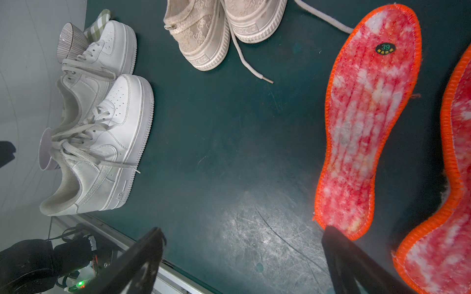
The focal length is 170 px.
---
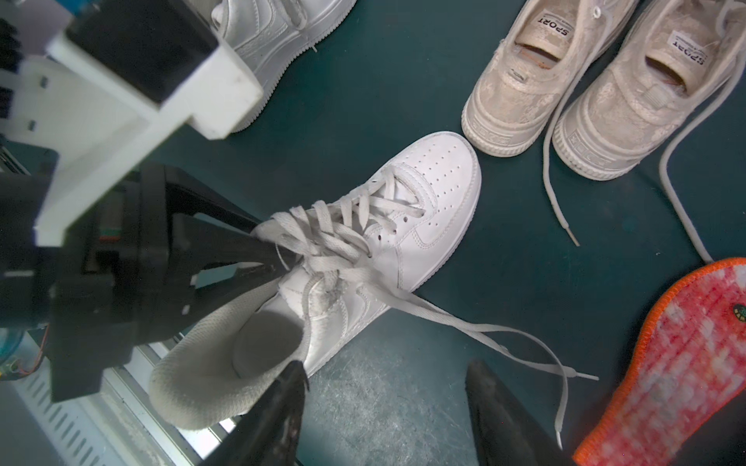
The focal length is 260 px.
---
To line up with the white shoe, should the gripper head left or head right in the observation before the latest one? Left.
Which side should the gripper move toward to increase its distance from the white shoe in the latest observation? Left.
